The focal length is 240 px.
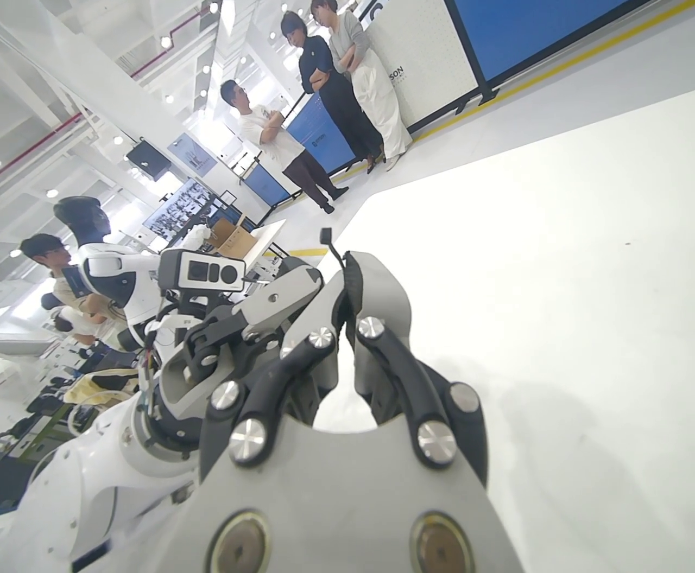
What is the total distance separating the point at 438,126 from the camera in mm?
2380

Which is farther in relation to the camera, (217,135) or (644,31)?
(217,135)

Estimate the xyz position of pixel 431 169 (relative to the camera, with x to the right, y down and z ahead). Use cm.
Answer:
(53.5, -81.1, 198.3)

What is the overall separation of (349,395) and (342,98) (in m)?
2.74

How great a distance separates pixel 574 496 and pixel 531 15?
251.2cm

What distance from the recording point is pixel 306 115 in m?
2.92

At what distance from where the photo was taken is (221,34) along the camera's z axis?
3842 mm

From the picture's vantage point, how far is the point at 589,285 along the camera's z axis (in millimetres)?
223

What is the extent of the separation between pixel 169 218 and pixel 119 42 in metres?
2.26

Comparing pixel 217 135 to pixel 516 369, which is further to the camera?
pixel 217 135

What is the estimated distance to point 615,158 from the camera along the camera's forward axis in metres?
0.28

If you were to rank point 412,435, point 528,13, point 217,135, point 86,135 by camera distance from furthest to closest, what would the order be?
1. point 217,135
2. point 86,135
3. point 528,13
4. point 412,435

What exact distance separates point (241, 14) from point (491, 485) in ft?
18.50

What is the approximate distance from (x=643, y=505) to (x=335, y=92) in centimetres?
289.1

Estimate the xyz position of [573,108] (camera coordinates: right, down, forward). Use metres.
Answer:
(1.155, -0.888, 1.346)

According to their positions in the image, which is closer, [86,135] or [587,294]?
[587,294]

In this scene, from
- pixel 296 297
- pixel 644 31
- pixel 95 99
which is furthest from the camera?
pixel 95 99

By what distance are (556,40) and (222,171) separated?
422.9cm

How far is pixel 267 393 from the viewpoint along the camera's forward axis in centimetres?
6.9

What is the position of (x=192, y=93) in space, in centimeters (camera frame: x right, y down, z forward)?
(-305.7, -308.0, 425.0)

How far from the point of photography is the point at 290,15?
2.01 metres

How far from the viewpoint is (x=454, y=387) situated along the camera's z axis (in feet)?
0.25

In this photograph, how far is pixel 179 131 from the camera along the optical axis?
3.42m
